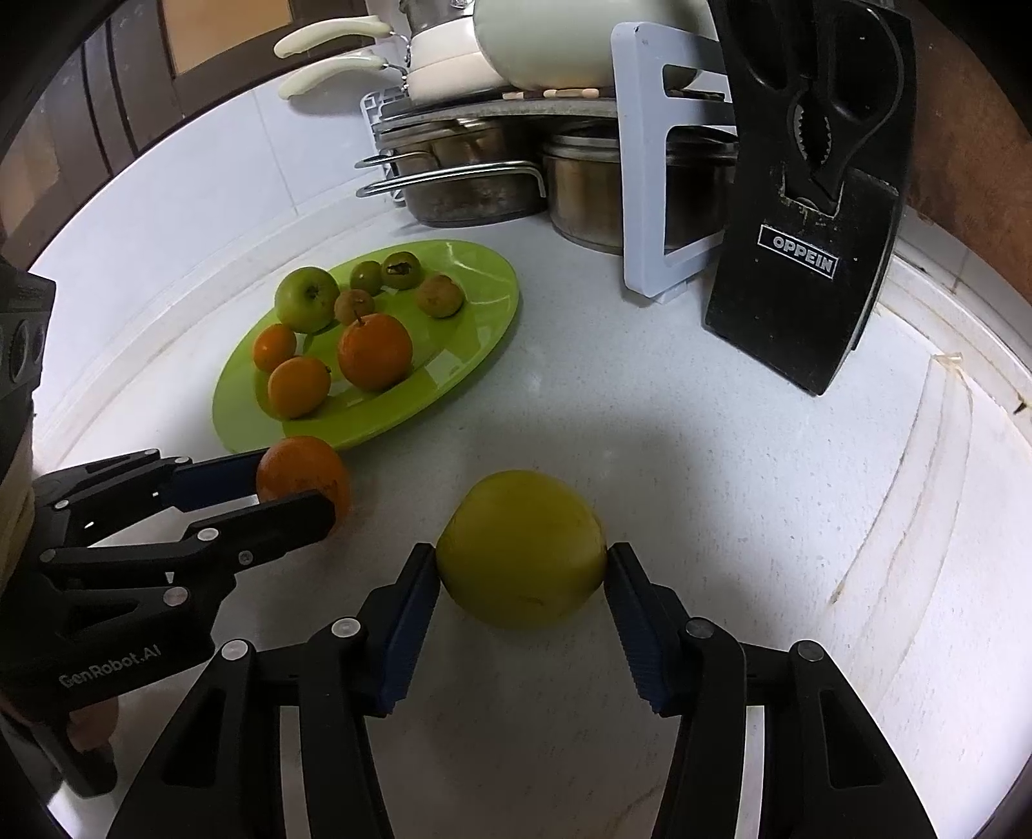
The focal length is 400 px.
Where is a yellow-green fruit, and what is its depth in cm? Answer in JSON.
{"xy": [521, 552], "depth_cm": 9.9}
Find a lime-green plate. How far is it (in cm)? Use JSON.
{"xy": [449, 348], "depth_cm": 20.7}
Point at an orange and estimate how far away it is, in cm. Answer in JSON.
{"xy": [374, 350], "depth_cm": 18.5}
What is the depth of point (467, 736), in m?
0.106
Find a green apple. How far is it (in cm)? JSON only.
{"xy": [306, 295], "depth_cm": 23.0}
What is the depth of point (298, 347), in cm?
25.2
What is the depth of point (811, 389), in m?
0.166
